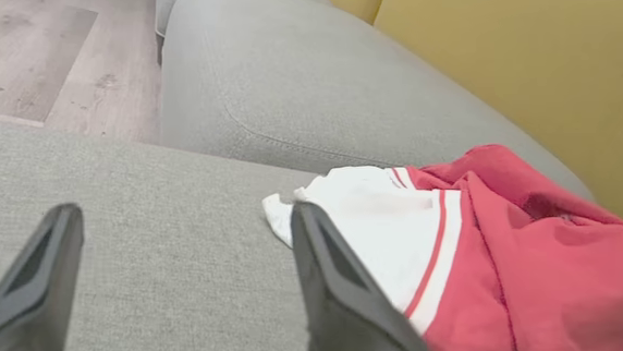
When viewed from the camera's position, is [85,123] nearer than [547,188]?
No

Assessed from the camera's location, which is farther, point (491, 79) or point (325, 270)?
point (491, 79)

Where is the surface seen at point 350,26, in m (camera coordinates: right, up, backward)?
(0.087, 0.353, -1.322)

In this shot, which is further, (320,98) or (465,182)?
(320,98)

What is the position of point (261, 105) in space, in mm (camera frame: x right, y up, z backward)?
(-63, 89, -686)

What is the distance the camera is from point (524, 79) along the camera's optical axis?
1079 mm

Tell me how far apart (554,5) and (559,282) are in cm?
86.5

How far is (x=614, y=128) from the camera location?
0.893m

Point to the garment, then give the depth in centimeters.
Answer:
(521,285), 31.5 centimeters

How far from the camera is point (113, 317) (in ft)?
0.762

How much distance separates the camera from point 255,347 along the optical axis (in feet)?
0.822

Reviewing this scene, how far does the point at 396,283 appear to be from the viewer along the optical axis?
317 mm

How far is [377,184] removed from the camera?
41.9cm

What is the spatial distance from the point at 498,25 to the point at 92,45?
4.131 ft

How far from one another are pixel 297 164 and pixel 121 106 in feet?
2.946

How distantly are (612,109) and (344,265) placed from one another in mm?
924

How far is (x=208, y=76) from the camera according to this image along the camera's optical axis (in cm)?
79.1

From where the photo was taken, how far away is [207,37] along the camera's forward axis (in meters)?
0.964
